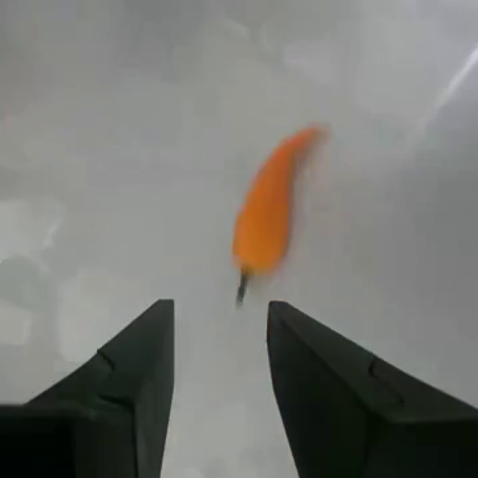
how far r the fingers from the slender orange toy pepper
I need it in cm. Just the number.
4.9
